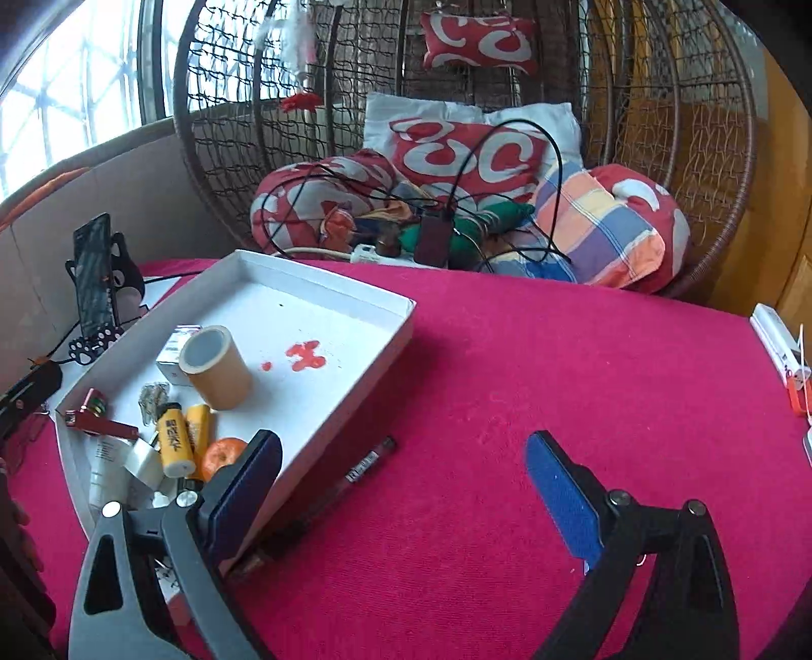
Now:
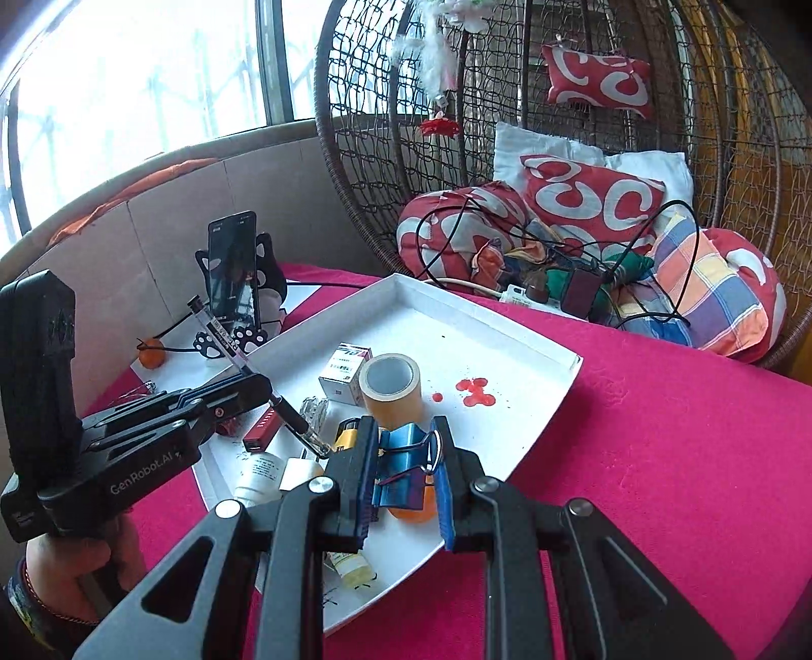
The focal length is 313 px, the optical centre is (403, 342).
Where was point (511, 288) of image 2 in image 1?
[360, 247]
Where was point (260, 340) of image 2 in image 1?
[117, 338]
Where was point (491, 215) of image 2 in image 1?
[347, 180]
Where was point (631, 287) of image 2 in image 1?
[508, 235]
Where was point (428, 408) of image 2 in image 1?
[255, 378]
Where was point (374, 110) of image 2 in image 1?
[236, 95]
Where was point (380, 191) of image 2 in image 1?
[238, 174]
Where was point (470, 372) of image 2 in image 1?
[302, 336]
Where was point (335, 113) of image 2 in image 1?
[193, 103]
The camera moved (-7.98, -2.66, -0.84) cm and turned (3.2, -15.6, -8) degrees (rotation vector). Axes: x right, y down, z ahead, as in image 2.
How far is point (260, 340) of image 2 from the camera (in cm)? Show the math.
Same point in image 1: (117, 338)
Lens distortion: too large to triangulate
Depth by eye ≈ 33.0 cm
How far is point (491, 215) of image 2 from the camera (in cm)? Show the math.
Same point in image 1: (347, 180)
Lens distortion: too large to triangulate
Depth by eye ≈ 50.0 cm
